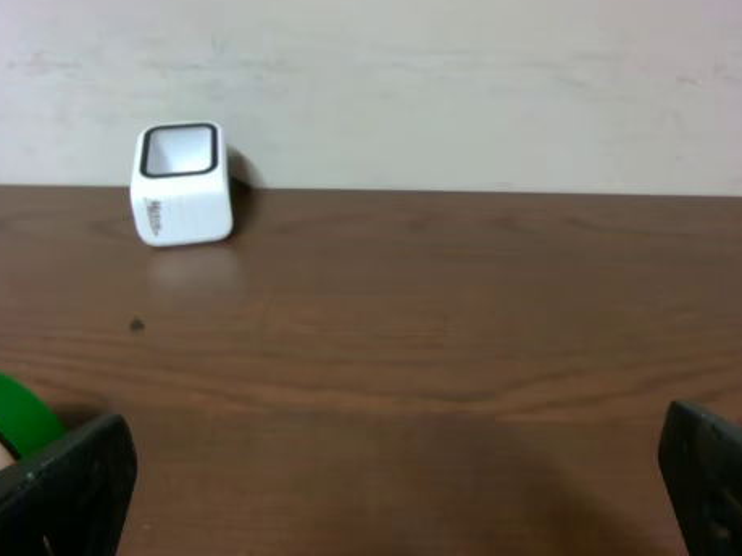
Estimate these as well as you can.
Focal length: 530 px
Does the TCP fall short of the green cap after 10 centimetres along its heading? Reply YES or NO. YES.
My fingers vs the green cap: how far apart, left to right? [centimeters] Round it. 18 centimetres to the left.
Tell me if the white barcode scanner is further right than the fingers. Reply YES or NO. NO.
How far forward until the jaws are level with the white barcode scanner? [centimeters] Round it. 38 centimetres.
